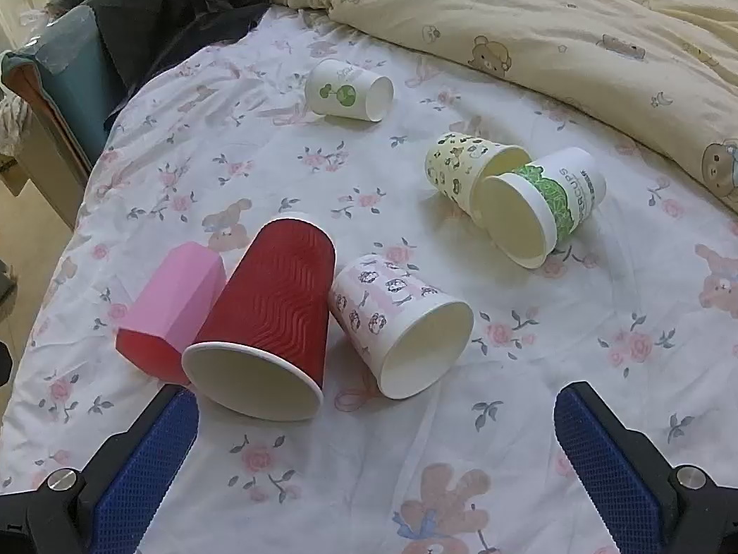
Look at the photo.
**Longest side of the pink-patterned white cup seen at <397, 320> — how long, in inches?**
About 3.5 inches, I think.

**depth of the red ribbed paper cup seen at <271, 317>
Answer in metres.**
Its depth is about 0.233 metres.

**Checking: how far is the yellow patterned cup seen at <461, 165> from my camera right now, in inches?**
Somewhere near 12.5 inches.

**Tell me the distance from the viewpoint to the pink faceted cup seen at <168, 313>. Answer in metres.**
That's 0.266 metres.

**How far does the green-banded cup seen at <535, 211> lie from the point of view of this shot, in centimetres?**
I'd say 26.5 centimetres.

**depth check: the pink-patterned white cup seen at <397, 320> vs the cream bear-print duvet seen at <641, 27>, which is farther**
The cream bear-print duvet is more distant.

